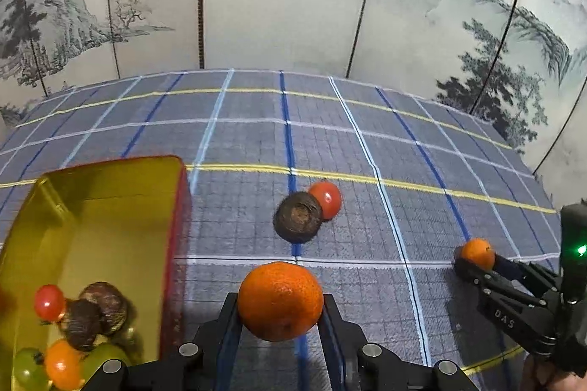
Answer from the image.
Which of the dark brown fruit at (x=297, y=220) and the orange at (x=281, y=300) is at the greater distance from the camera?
The dark brown fruit
